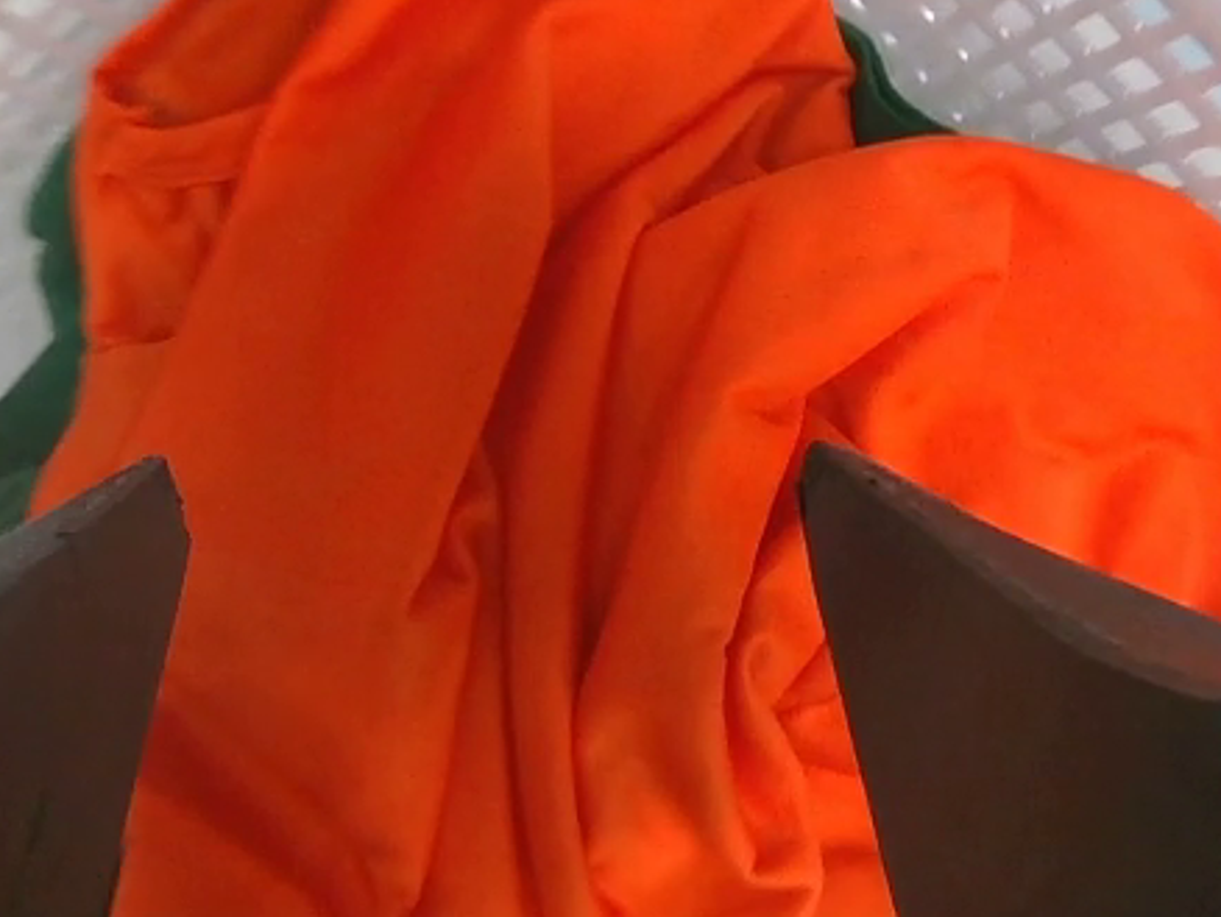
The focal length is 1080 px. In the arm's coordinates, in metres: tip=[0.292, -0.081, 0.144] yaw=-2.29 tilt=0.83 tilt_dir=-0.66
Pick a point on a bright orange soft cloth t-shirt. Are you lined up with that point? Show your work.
Bright orange soft cloth t-shirt: at (494, 246)
Spot straight below the gripper: (518, 405)
Gap right in the picture ~ -0.004 m
Gap up in the picture ~ 0.034 m
Picture right, in the arm's axes = (cos(yaw), sin(yaw)) = (cos(-2.29), sin(-2.29)) = (-0.659, -0.752)
Picture up, in the arm's axes = (-sin(yaw), cos(yaw)) = (0.752, -0.659)
Move = gap right * picture right + gap up * picture up = -0.004 * (-0.659, -0.752) + 0.034 * (0.752, -0.659) = (0.028, -0.019) m
Goal = tip + move = (0.292, -0.081) + (0.028, -0.019) = (0.320, -0.100) m
Length of the move = sqrt(0.028**2 + (-0.019)**2) = 0.034 m
Lined up (within 0.02 m)? 0.034 >= 0.02, so no
